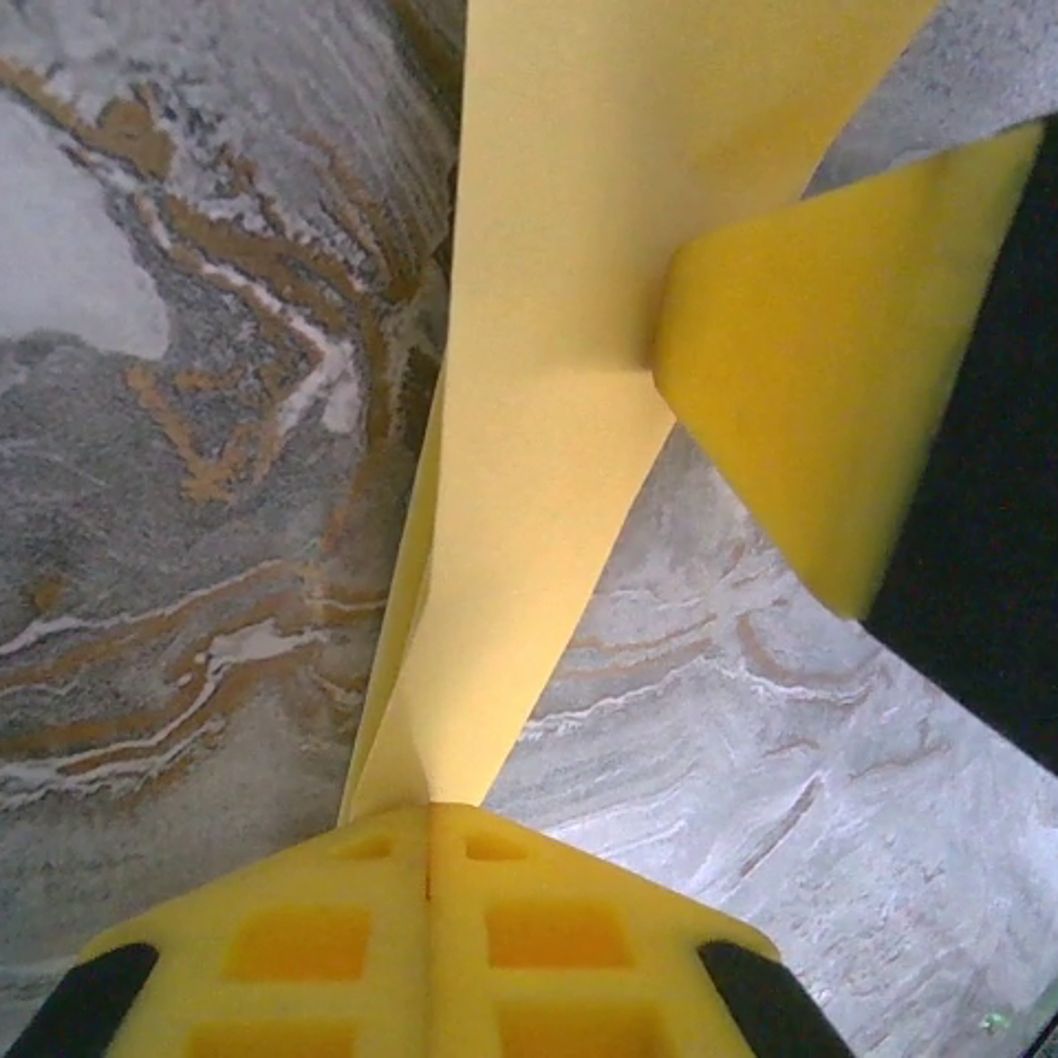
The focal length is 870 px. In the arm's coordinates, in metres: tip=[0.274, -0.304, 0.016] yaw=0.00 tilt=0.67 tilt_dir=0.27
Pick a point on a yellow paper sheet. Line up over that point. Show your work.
Yellow paper sheet: pixel (631, 126)
Where the gripper would land: (410, 846)
Error right in the picture ≈ 0.025 m
Error up in the picture ≈ 0.074 m
Picture right, in the arm's axes = (cos(yaw), sin(yaw)) = (cos(0.00), sin(0.00)) = (1.000, 0.000)
Picture up, in the arm's axes = (-sin(yaw), cos(yaw)) = (0.000, 1.000)
Move = error right * picture right + error up * picture up = 0.025 * (1.000, 0.000) + 0.074 * (0.000, 1.000) = (0.025, 0.074) m
New position = tip + move = (0.274, -0.304) + (0.025, 0.074) = (0.299, -0.230) m
Distance to move = sqrt(0.025^2 + 0.074^2) = 0.078 m
Lined up already (within 0.02 m)? 0.078 >= 0.02, so no
